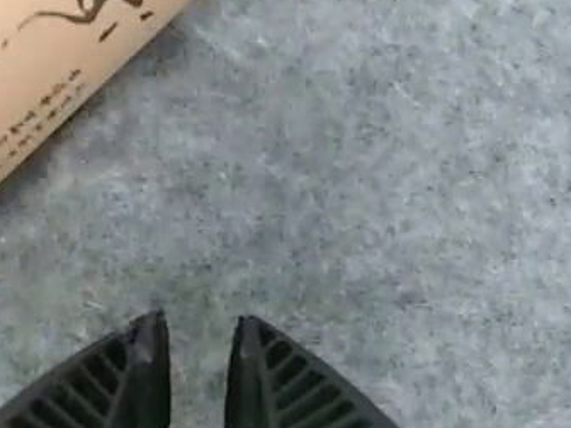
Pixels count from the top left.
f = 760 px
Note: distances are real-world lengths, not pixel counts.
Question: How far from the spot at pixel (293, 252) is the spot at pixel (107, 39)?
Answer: 0.065 meters.

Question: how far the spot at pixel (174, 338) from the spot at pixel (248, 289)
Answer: 0.020 meters.

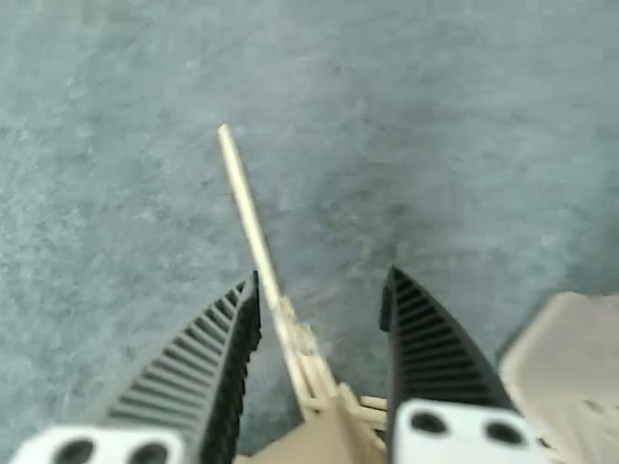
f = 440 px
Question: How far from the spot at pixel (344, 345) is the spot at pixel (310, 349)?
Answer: 0.016 meters.

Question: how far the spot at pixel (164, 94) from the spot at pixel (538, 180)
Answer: 0.200 meters.

